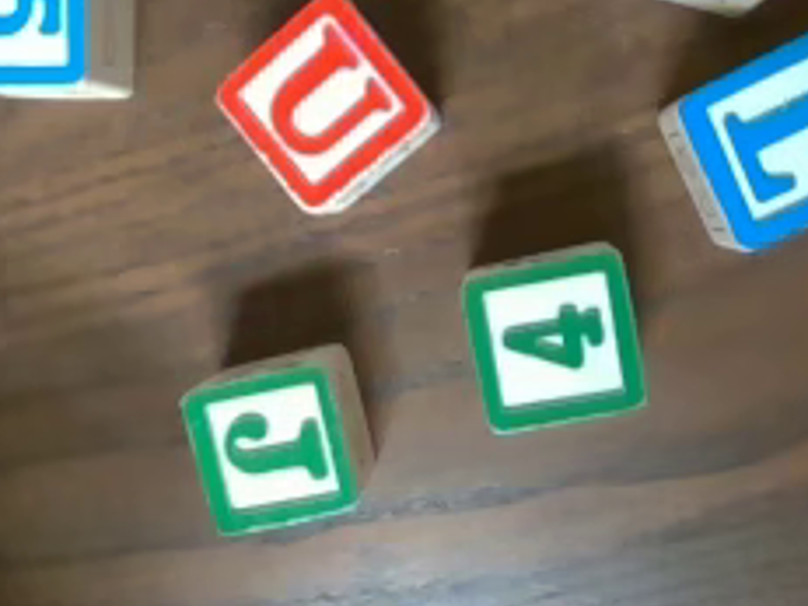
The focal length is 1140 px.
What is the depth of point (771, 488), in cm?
24.1
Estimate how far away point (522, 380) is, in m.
0.21
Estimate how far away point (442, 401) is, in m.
0.25
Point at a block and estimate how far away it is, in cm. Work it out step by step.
Position in the image: (323, 99)
Edge pixels: (271, 38), (382, 174)
Apparent span = sqrt((382 - 271)**2 + (174 - 38)**2) = 176 px
True span ~ 3.2 cm
Depth = focal length * true span / apparent span = 1140 * 3.2 / 176 = 20.7 cm
